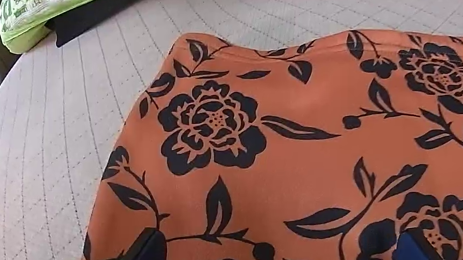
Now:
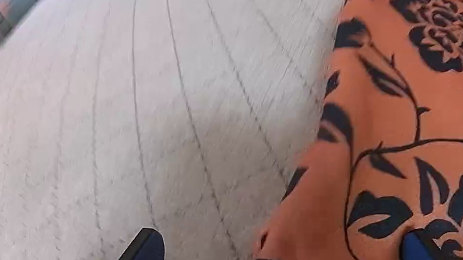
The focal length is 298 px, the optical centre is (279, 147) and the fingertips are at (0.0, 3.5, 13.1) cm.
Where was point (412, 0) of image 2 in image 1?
[180, 103]
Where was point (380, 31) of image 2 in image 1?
[137, 151]
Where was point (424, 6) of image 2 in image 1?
[191, 105]
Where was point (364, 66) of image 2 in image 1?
[115, 191]
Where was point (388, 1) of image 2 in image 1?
[158, 113]
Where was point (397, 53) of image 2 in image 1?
[147, 169]
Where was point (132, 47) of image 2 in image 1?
[22, 182]
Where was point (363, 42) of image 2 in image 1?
[120, 168]
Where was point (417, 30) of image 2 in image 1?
[171, 137]
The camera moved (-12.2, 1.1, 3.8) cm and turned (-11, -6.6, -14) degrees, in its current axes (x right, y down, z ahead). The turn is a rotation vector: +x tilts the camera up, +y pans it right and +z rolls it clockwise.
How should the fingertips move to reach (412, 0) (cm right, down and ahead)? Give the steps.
Same point in image 1: (180, 103)
Lens distortion: too large to triangulate
Estimated depth ~ 16.6 cm
Right of the camera ~ 8.9 cm
Down from the camera ~ -9.7 cm
Offset = (right, down, depth) - fingertips = (8.9, -9.7, 16.6) - (0.0, 3.5, 13.1) = (8.9, -13.2, 3.5) cm
Would the fingertips close on that exact spot? no
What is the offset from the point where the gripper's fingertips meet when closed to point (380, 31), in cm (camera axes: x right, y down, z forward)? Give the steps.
Same point in image 1: (137, 151)
Lens distortion: too large to triangulate
Estimated depth ~ 15.0 cm
Right of the camera ~ 5.6 cm
Down from the camera ~ -6.4 cm
Offset = (right, down, depth) - fingertips = (5.6, -6.4, 15.0) - (0.0, 3.5, 13.1) = (5.6, -9.9, 1.9) cm
Would the fingertips close on that exact spot? no
